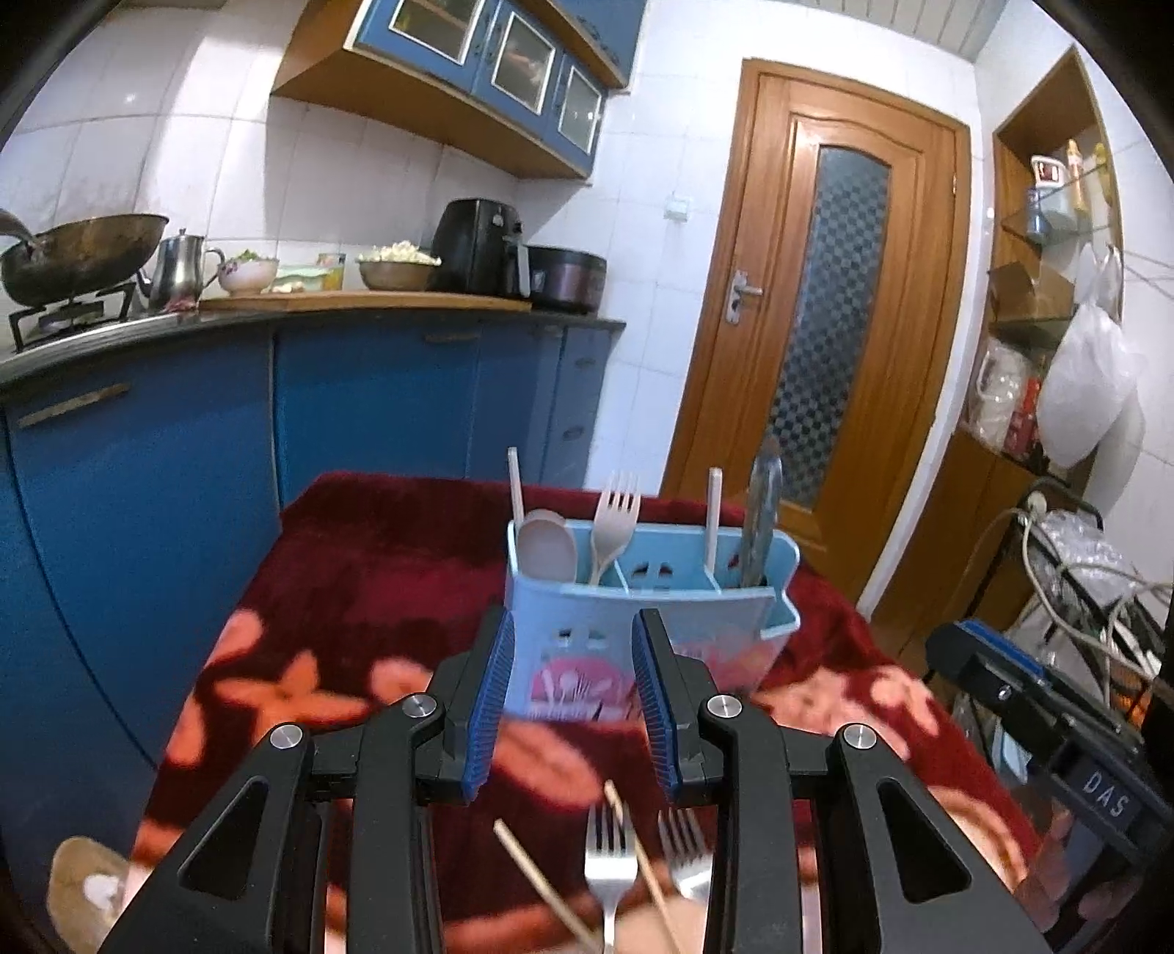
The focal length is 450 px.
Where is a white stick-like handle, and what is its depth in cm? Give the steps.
Pixel: (715, 498)
Opposite edges: (709, 571), (716, 467)
Size in pixels = sqrt((716 - 709)**2 + (571 - 467)**2) = 104 px
Actual size ~ 6.7 cm
Depth = focal length * actual size / size in pixels = 450 * 6.7 / 104 = 29.0 cm
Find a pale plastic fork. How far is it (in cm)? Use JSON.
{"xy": [617, 511], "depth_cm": 26.6}
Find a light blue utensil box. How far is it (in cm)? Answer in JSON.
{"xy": [572, 630], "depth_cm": 22.3}
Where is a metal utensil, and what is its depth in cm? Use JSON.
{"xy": [609, 856], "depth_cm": 16.4}
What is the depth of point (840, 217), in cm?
107.7
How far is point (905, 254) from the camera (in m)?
1.013
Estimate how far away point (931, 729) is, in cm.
25.4
